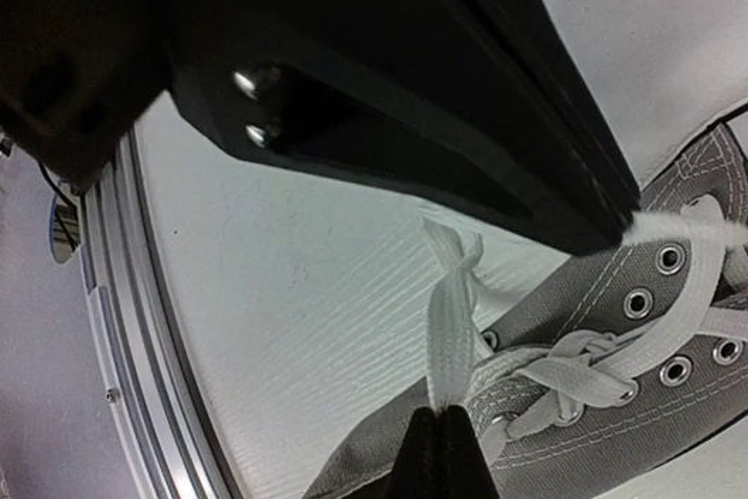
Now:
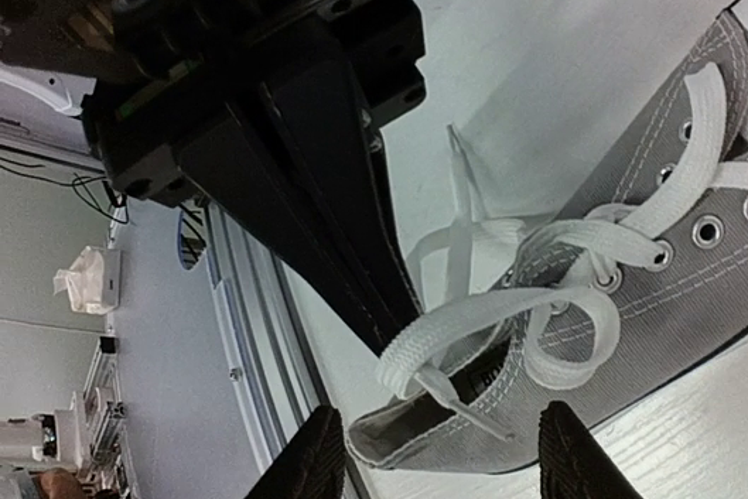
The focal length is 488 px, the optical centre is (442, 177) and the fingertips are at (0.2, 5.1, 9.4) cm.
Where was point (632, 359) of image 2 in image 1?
[578, 480]
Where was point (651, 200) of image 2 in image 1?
[630, 345]
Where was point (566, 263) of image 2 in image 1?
[528, 398]
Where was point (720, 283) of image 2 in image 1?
[677, 416]
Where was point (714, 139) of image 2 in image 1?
[707, 290]
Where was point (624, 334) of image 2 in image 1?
[575, 460]
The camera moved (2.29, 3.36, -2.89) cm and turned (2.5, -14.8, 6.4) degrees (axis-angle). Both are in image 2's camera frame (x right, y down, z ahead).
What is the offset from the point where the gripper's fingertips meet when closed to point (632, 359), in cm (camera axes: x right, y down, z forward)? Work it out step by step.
Same point in image 1: (578, 480)
Lens distortion: too large to triangulate
Depth by eye ≈ 13.1 cm
Right of the camera ≈ 5.7 cm
Down from the camera ≈ 5.4 cm
From the fingertips = (right, down, depth) − fingertips = (5.7, 5.4, 13.1) − (0.2, 5.1, 9.4) = (5.5, 0.3, 3.7) cm
Between the fingers? no
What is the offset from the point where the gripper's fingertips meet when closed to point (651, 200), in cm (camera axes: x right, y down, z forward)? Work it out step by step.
Same point in image 1: (630, 345)
Lens distortion: large, but it mostly cancels out here
Corrected for the turn = (630, 345) rotated by (-2.5, 14.8, -6.4) degrees = (823, 364)
Disparity in x = 823 − 651 = 172 px
Pixels from centre = 823 − 442 = 381 px
Depth = (focal length × move right − pixels from centre × move ahead) / disparity = (488 × 2.29 − 381 × (-2.89)) / 172 = (1117.52 − (-1101.09)) / 172 = 2218.61 / 172 = 12.9 cm
Right of the camera ≈ 5.9 cm
Down from the camera ≈ 0.6 cm
From the fingertips = (right, down, depth) − fingertips = (5.9, 0.6, 12.9) − (0.2, 5.1, 9.4) = (5.7, -4.5, 3.5) cm
Between the fingers? no
